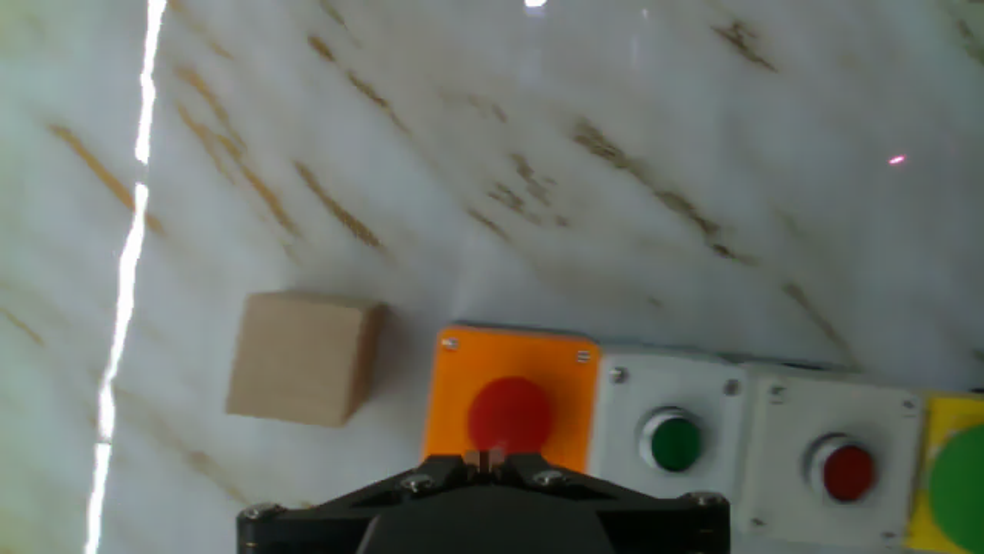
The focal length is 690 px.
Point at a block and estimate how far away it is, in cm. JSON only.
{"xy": [302, 359], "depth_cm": 34.0}
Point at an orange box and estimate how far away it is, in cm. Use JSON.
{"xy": [512, 414], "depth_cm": 30.9}
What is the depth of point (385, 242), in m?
0.40
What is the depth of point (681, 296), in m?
0.39
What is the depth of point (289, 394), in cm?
34.1
